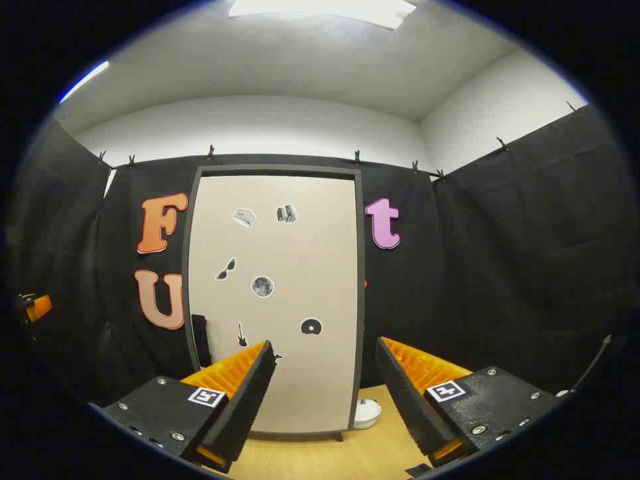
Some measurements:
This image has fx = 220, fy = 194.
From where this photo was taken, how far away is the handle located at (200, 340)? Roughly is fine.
37 cm
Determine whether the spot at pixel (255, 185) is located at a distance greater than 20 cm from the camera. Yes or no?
Yes
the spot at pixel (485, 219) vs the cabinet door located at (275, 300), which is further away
The spot at pixel (485, 219)
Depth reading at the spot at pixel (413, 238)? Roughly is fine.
121 cm
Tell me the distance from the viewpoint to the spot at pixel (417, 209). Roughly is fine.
125 cm
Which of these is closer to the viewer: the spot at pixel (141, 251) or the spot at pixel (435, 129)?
The spot at pixel (141, 251)
